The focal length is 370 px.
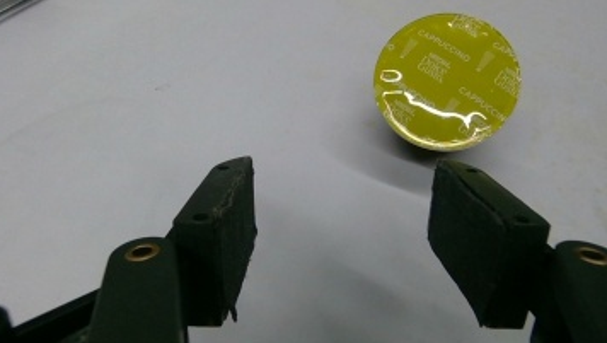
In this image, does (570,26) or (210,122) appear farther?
(570,26)

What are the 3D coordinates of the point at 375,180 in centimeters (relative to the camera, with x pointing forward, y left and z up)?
(15.6, -3.1, -0.4)

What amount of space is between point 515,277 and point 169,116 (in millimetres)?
162

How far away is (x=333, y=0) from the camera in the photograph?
0.248 metres

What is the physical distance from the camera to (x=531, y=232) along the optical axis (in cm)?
6.7

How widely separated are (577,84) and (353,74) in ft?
0.382

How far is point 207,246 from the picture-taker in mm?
69

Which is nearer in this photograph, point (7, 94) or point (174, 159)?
point (174, 159)

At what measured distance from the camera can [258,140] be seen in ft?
0.565

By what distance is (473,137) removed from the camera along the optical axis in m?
0.133

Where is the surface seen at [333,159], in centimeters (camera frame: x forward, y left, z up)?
(16.4, -1.3, 0.5)

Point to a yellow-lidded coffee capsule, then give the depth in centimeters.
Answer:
(449, 81), 13.6 centimeters

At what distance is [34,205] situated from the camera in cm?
15.3

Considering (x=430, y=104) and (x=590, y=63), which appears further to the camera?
(x=590, y=63)

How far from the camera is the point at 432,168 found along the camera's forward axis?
0.159 metres

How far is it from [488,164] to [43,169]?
0.195 metres

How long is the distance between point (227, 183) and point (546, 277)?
6.7 cm

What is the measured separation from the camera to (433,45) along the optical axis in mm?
138
